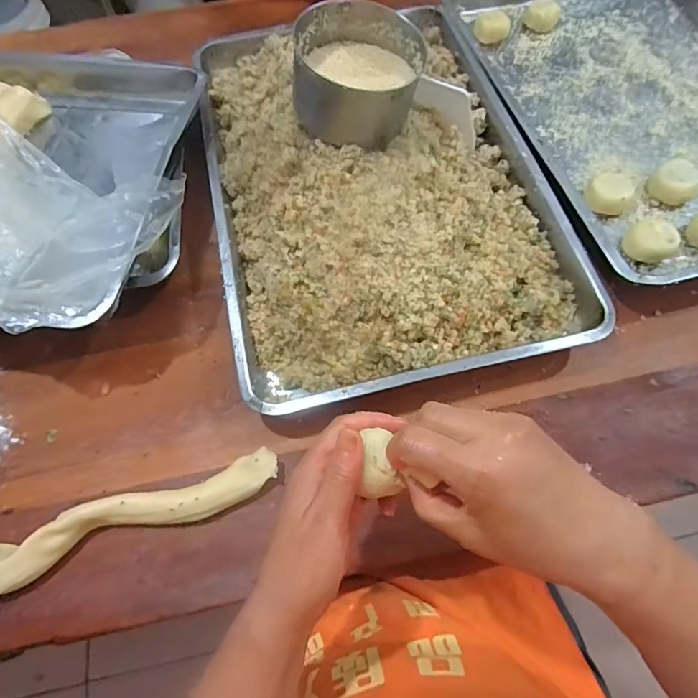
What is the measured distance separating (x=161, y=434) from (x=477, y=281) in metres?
0.375

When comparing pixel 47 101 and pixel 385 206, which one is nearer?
pixel 385 206

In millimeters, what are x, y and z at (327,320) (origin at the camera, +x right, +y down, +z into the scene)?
(-23, -30, 477)

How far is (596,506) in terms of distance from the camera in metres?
0.244

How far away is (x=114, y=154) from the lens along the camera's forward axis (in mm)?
595

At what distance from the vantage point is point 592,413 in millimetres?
489

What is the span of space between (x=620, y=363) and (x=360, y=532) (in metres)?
0.330

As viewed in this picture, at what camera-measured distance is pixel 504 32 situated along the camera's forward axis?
714mm

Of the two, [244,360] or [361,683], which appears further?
[244,360]

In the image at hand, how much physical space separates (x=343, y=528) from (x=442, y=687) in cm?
16.1

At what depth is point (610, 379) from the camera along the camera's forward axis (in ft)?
1.636

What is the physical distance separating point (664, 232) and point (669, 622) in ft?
1.453

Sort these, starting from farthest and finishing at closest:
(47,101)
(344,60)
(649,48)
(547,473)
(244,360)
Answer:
(649,48) > (47,101) > (344,60) > (244,360) > (547,473)

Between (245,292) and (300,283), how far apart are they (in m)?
0.073

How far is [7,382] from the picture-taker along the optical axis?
517 millimetres

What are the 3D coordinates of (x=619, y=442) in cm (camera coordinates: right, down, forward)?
(27.0, 9.3, 47.3)

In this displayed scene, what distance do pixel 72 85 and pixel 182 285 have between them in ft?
1.166

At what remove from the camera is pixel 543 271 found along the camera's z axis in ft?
1.718

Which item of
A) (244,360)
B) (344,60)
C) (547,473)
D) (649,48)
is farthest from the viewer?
(649,48)

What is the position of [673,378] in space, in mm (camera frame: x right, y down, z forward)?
(345, 31, 502)

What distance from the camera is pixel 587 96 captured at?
67.4 centimetres

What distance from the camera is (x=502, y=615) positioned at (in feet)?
1.481

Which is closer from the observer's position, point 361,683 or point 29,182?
point 361,683
